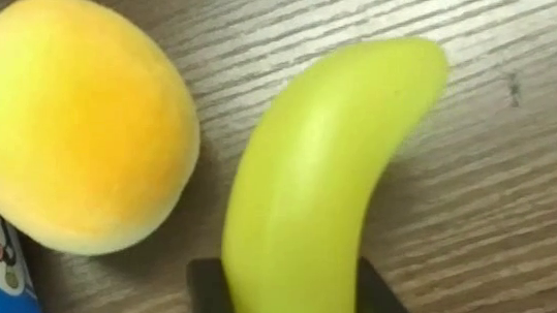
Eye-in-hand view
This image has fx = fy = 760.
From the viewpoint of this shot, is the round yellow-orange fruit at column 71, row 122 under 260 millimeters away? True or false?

True

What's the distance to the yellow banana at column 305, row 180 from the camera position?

~163 millimeters

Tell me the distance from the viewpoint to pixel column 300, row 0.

~236 millimeters

